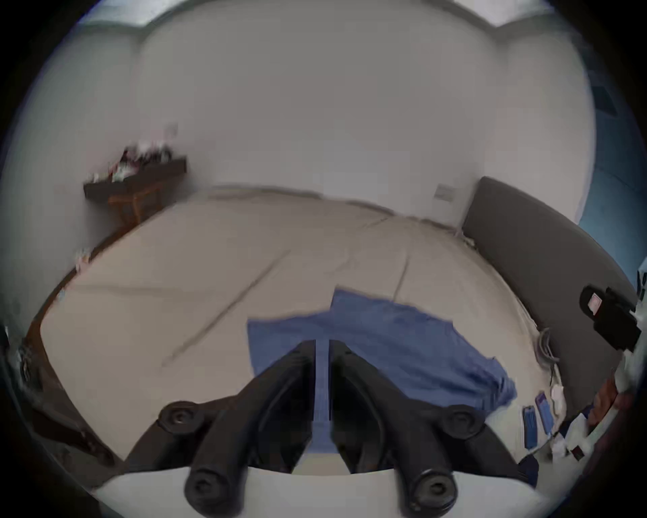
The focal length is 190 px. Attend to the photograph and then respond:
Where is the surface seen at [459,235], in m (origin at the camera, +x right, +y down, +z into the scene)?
(0.992, -0.173, 1.168)

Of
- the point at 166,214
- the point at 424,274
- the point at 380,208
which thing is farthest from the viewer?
the point at 380,208

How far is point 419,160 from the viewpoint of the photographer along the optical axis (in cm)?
105.9

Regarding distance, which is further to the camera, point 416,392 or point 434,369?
point 434,369

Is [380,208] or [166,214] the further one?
[380,208]

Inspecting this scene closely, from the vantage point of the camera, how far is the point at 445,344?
0.413m

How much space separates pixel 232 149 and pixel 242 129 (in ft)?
0.552

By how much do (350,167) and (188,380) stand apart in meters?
1.294

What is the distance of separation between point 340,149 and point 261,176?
22.78 inches

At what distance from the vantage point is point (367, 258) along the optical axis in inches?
27.30

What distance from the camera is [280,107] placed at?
0.952m

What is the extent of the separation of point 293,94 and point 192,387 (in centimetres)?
142.7

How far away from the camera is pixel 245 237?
68.0 centimetres

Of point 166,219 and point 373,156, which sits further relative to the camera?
point 373,156

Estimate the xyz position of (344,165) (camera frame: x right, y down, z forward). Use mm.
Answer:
(135, -616, 1149)

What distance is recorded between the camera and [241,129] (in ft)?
3.411

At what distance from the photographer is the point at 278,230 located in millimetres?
761

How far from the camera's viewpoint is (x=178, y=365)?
26.5 centimetres

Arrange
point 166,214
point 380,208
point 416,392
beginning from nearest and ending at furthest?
point 416,392 → point 166,214 → point 380,208

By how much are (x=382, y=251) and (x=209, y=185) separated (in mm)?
1389

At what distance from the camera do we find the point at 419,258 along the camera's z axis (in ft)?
2.503

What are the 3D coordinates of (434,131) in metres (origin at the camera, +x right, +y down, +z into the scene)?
(0.722, -0.832, 0.928)

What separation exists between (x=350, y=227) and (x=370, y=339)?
600mm
